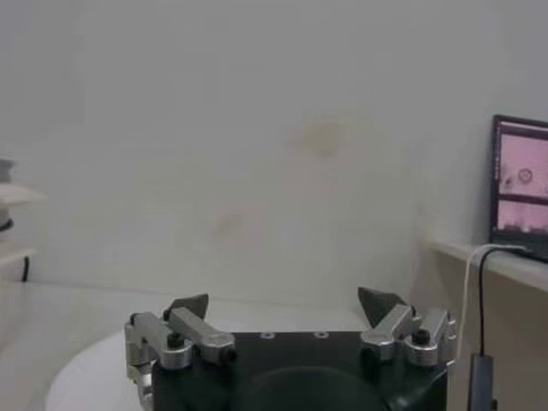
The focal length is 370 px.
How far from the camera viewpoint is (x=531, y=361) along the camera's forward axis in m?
0.724

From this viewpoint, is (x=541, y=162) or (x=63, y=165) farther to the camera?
(x=541, y=162)

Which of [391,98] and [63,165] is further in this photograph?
[391,98]

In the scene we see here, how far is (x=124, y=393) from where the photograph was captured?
1.192ft

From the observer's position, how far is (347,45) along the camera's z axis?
28.11 inches

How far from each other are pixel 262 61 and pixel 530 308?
698mm

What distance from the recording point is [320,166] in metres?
0.718

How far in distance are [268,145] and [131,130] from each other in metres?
0.251

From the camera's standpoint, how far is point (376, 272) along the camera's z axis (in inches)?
29.25

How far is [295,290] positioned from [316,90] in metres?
0.385

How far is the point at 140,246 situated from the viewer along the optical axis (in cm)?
68.2

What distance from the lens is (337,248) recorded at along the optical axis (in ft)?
2.396

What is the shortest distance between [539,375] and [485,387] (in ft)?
1.117

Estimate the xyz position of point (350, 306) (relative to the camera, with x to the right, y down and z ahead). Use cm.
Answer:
(15.3, 20.2, 74.0)

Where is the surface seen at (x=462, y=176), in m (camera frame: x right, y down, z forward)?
(0.382, -0.058, 0.757)

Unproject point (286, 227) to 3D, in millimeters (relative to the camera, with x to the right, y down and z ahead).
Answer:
(23, 42, 715)

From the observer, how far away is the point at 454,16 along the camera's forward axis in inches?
29.12

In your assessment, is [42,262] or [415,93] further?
[415,93]

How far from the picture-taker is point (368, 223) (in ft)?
2.414

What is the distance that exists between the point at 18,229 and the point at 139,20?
43.5cm

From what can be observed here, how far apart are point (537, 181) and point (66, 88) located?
92.3 centimetres
